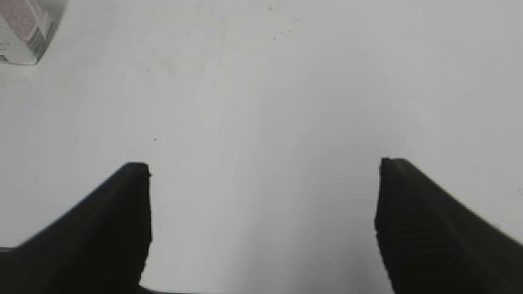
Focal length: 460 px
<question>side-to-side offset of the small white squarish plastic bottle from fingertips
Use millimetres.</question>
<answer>left by 202</answer>
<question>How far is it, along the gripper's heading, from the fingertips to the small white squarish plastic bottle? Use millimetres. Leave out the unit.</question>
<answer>271</answer>
